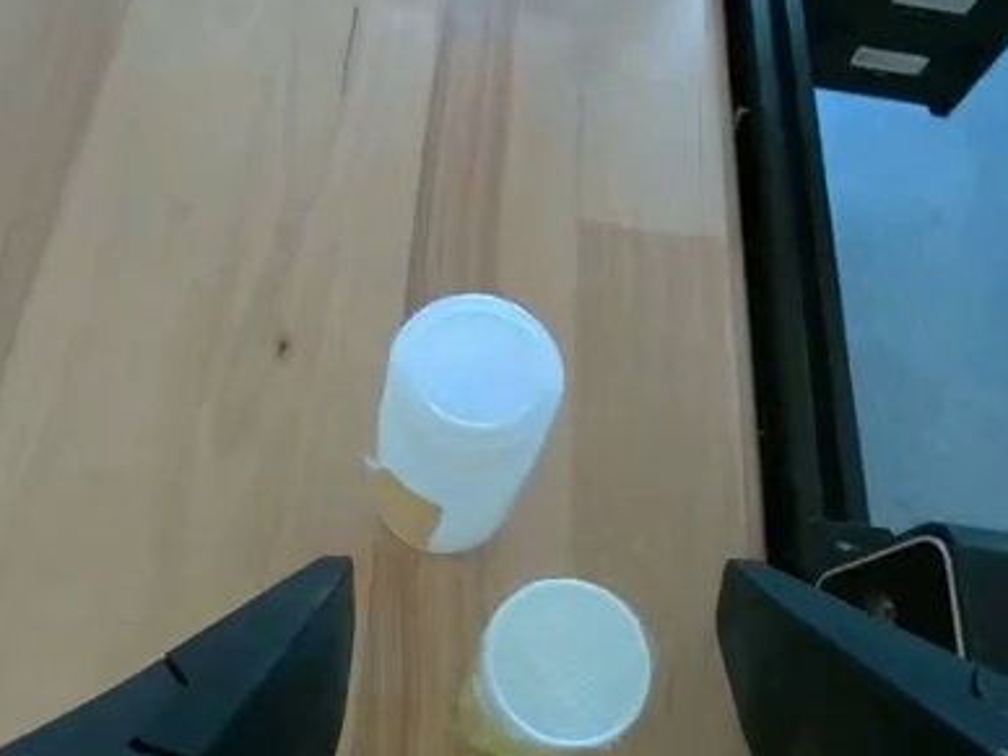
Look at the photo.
1. Tell me whether the white cap at (x=565, y=674) needs to go down or up in the image to reach the white-topped bottle at (x=471, y=388).
[1] up
[2] down
[1] up
2. In terms of width, is the white-topped bottle at (x=471, y=388) smaller than 5 cm?
[1] Yes
[2] No
[1] Yes
3. Is the white cap at (x=565, y=674) more than 1 cm wide?
[1] No
[2] Yes
[2] Yes
